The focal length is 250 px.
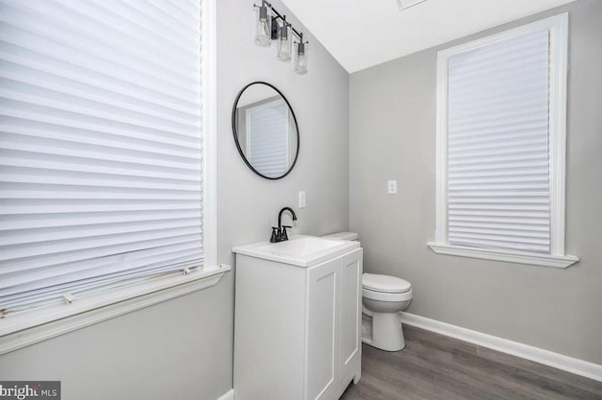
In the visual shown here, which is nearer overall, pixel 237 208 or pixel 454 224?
pixel 237 208

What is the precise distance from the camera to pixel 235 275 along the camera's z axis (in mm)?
1484

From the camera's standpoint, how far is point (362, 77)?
261cm

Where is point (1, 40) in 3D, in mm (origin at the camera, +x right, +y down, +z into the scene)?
(-928, -494, 784)

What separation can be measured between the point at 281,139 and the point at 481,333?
2.19 metres

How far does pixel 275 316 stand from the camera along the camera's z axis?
50.4 inches

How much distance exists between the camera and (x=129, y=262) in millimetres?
1079

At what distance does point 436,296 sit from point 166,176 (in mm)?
2304

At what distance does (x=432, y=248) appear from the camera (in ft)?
7.32

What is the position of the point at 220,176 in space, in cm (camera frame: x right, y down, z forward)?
(-45, -13, 141)

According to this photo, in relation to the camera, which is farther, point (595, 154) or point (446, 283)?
point (446, 283)

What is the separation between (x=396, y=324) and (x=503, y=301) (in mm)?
834

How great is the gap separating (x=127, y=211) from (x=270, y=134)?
3.21 ft

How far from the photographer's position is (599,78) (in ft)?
5.31

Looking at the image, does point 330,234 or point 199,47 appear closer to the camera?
point 199,47

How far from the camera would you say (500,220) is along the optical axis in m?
1.96

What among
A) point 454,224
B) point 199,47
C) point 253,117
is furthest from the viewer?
point 454,224

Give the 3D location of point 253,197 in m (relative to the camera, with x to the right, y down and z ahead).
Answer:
(-0.30, -0.02, 1.61)

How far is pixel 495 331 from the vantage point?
198cm

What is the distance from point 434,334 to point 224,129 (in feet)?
7.73

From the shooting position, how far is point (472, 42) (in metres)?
2.04

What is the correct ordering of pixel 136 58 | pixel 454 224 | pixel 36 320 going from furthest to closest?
1. pixel 454 224
2. pixel 136 58
3. pixel 36 320

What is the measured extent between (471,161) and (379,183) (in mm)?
780
